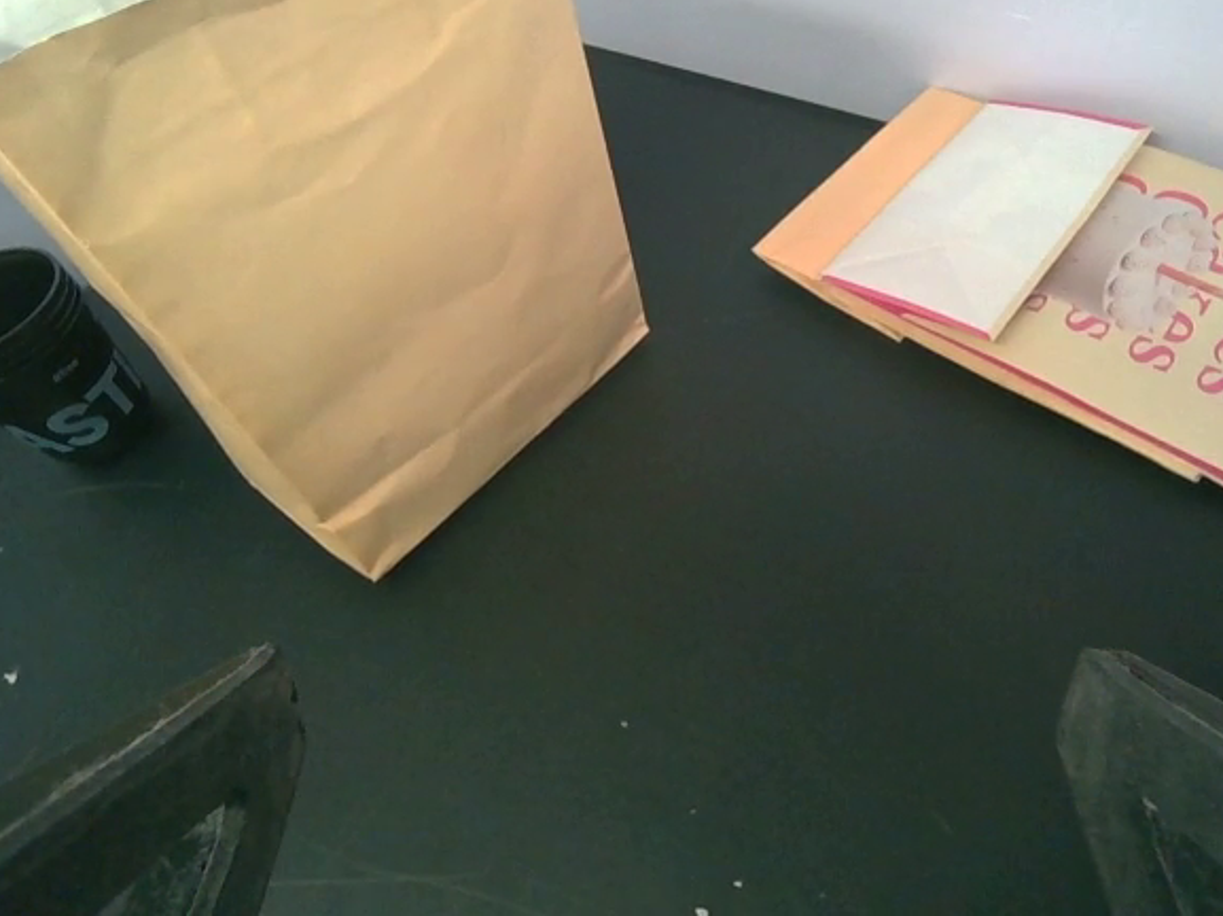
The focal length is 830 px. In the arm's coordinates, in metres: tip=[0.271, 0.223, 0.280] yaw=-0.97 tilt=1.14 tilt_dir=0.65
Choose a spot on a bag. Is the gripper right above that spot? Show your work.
Bag: pixel (348, 219)
Where the gripper would land: below the picture
Gap right in the picture ~ -0.130 m
Gap up in the picture ~ 0.213 m
Picture right, in the arm's axes = (cos(yaw), sin(yaw)) = (cos(-0.97), sin(-0.97)) = (0.565, -0.825)
Picture up, in the arm's axes = (-sin(yaw), cos(yaw)) = (0.825, 0.565)
Move = gap right * picture right + gap up * picture up = -0.130 * (0.565, -0.825) + 0.213 * (0.825, 0.565) = (0.102, 0.228) m
Goal = tip + move = (0.271, 0.223) + (0.102, 0.228) = (0.373, 0.451) m
Distance to move = sqrt(0.102**2 + 0.228**2) = 0.250 m
Lined up (within 0.02 m)? 0.250 >= 0.02, so no
